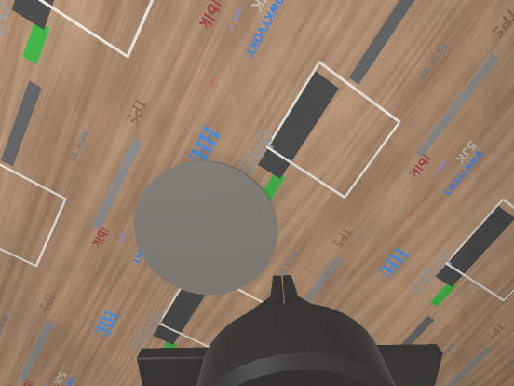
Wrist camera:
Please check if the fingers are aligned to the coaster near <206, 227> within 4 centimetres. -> no
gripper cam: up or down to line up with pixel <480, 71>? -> up
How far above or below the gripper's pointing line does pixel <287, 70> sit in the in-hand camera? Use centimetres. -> up: 12.2 centimetres
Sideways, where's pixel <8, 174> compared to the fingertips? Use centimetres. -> left: 18.3 centimetres
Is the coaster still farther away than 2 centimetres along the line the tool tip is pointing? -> yes
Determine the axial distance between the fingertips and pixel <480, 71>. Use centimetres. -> approx. 5.1 centimetres
